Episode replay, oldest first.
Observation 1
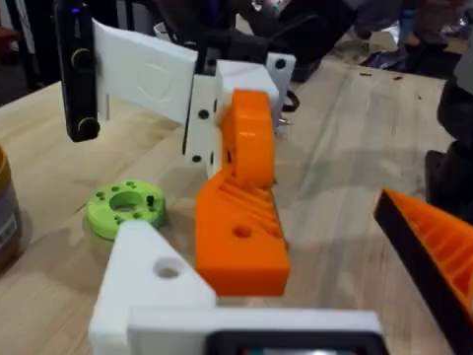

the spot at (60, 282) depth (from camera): 33.2 cm
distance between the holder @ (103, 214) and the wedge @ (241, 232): 26.6 cm
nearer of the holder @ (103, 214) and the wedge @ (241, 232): The wedge
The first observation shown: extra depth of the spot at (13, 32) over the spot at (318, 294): 105.1 cm
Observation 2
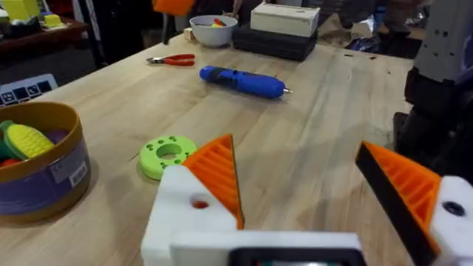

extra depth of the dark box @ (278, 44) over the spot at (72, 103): 22.0 cm
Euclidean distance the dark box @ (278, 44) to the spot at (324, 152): 44.1 cm
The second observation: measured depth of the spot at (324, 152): 45.4 cm
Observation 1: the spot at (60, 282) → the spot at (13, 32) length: 146.7 cm
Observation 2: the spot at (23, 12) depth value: 131.6 cm
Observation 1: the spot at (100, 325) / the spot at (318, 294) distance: 27.8 cm
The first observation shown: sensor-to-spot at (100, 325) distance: 10.7 cm
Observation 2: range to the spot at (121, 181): 38.7 cm
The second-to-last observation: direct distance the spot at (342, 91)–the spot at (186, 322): 75.4 cm
